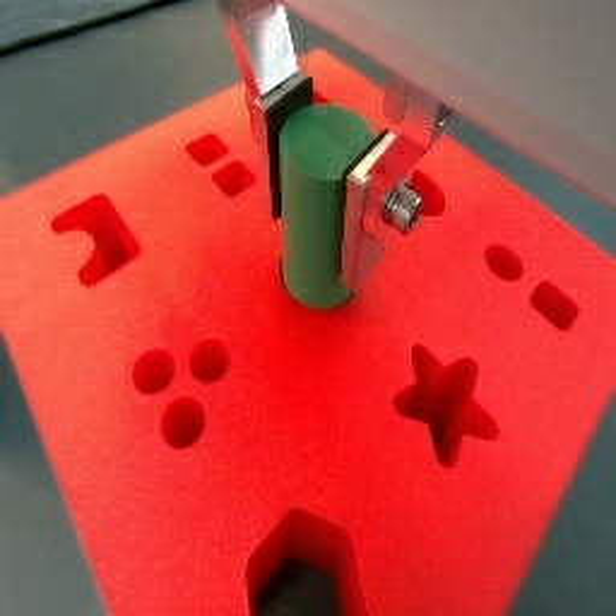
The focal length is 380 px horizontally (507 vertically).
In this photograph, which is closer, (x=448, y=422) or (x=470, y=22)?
(x=470, y=22)

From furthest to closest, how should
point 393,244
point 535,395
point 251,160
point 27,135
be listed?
point 27,135
point 251,160
point 393,244
point 535,395

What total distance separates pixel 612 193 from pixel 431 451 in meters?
0.085

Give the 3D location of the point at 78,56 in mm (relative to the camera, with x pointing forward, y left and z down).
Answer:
(341, 204, -173)

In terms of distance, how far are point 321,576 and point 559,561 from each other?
4.28 inches

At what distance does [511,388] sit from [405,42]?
110mm

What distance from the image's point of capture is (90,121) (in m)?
0.294

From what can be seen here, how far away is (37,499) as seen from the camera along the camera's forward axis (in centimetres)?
16.0

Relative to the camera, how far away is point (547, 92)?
0.202 feet

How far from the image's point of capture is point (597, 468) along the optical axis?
7.21 inches

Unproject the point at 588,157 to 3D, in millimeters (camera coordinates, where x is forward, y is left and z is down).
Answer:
(62, -48, -19)

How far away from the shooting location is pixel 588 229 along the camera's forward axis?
0.267m

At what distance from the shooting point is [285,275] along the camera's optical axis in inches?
6.12

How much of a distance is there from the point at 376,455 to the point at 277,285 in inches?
2.60

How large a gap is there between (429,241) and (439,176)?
42 mm

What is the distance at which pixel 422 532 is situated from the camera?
0.380ft

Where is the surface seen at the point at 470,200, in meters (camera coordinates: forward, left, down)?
(0.195, -0.089, -0.042)

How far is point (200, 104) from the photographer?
22.4 centimetres

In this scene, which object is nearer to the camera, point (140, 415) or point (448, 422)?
point (140, 415)

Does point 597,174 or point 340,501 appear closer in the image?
point 597,174

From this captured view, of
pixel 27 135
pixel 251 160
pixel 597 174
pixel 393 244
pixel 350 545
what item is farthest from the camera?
pixel 27 135

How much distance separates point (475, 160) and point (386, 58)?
15.9 centimetres

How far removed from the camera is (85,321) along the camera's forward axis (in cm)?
14.5
